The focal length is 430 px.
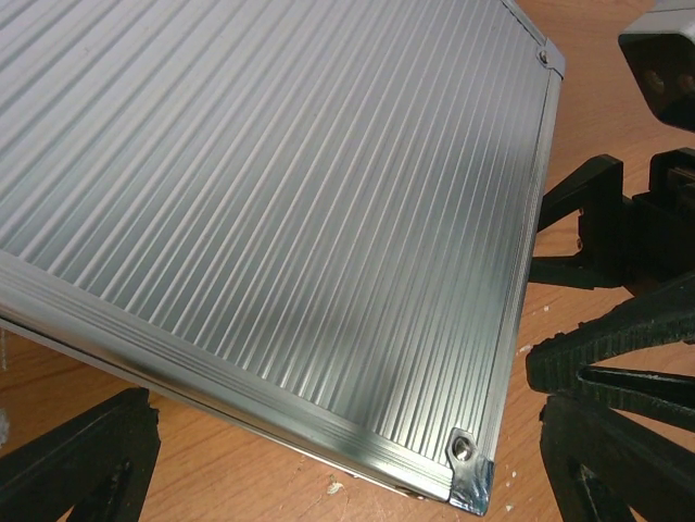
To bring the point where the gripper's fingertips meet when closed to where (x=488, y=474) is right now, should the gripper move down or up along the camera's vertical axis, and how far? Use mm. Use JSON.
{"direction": "down", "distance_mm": 24}

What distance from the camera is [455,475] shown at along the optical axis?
4.37 inches

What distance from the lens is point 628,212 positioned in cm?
19.8

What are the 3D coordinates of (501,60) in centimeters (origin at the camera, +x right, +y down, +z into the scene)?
(6.3, -8.1, 16.9)

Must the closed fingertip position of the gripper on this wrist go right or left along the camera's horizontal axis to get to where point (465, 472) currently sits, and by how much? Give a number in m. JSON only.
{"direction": "right", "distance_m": 0.031}

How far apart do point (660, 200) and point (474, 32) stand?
11.4 centimetres

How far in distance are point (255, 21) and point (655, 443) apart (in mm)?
125

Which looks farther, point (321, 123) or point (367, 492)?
point (367, 492)

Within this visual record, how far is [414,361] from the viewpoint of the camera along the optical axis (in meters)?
0.113

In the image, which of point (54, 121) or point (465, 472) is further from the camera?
point (465, 472)

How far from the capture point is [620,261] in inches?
8.19

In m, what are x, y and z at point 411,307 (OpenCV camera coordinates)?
(0.018, 0.012, 0.117)

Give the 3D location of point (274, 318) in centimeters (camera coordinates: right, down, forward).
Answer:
(-1.6, 1.2, 9.5)

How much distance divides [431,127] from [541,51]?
92mm

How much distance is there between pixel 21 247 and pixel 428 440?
99 mm

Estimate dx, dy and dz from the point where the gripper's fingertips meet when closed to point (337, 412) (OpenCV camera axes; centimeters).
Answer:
(-0.3, 0.0, 0.3)

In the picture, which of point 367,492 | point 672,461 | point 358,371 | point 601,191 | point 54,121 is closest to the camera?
point 672,461

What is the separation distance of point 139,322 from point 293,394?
3.5 cm

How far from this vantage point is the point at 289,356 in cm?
9.5

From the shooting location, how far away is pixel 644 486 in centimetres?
6.3

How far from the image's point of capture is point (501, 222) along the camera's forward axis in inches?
5.75

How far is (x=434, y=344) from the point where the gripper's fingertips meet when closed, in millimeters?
35

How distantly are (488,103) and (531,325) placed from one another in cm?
14.0

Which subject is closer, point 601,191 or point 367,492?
point 367,492

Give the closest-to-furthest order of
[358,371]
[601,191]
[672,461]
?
[672,461], [358,371], [601,191]

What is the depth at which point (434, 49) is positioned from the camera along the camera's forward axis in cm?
14.8

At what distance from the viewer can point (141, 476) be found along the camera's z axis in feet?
0.289
